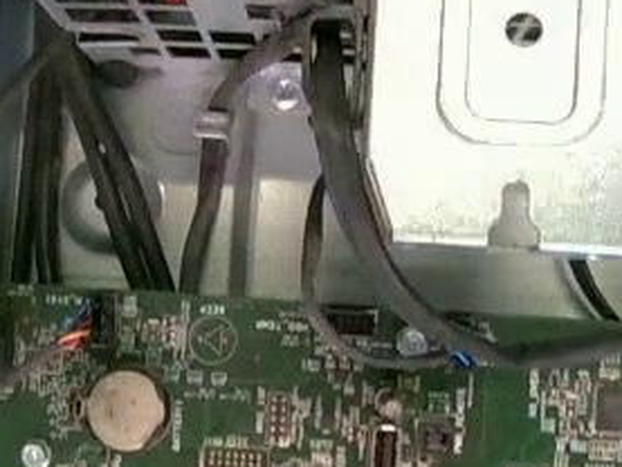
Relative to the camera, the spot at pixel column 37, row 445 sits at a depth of 22.2 centimetres.
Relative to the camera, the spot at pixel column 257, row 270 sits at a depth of 24.1 centimetres.
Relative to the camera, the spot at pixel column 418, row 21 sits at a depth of 15.0 centimetres.
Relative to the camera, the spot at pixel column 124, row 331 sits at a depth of 22.7 centimetres.
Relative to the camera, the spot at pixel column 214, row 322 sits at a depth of 22.7 centimetres.
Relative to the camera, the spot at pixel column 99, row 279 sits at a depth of 24.5 centimetres.
